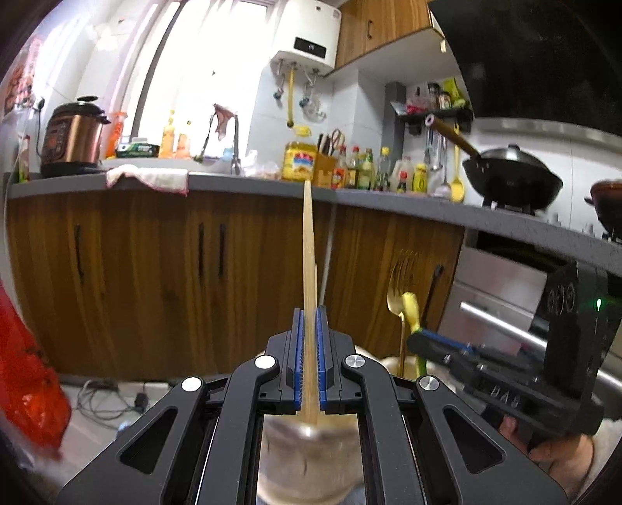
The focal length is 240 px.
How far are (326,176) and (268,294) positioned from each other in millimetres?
687

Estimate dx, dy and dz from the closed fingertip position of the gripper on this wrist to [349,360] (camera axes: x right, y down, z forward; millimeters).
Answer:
(14, 2, -52)

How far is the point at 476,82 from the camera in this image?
58.6 cm

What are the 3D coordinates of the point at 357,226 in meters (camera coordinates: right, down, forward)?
(0.140, -0.093, 0.713)

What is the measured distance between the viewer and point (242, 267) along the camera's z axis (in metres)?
0.718

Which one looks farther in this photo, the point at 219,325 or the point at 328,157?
the point at 328,157

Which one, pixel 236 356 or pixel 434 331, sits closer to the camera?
pixel 434 331

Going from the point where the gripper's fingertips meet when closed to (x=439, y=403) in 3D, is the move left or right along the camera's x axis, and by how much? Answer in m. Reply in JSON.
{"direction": "right", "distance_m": 0.038}

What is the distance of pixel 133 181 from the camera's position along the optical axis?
1.538 feet

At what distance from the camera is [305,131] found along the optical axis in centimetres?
109.9

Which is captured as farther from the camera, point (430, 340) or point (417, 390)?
point (430, 340)

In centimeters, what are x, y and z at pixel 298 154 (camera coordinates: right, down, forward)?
(-6.0, -49.3, 107.6)

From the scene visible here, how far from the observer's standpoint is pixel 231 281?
71.1 centimetres

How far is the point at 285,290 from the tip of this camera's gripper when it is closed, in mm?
696

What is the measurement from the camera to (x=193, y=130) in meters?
1.002

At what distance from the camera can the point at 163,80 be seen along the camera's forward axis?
0.886 m

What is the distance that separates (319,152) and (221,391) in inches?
48.03

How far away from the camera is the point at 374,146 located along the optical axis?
1.185 metres

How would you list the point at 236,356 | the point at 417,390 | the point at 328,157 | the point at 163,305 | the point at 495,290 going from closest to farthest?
the point at 417,390
the point at 495,290
the point at 163,305
the point at 236,356
the point at 328,157

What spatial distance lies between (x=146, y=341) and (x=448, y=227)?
90.7 centimetres

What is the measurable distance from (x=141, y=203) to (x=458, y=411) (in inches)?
28.06

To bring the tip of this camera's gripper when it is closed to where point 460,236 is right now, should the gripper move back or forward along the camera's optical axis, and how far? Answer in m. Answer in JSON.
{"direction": "forward", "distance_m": 0.290}

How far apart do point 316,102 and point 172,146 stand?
2.766 feet

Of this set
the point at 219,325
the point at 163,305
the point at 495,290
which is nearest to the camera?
the point at 495,290

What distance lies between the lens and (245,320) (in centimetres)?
77.2

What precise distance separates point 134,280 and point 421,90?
1539 mm

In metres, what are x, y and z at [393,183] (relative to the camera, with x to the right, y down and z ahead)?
(0.395, -0.350, 1.066)
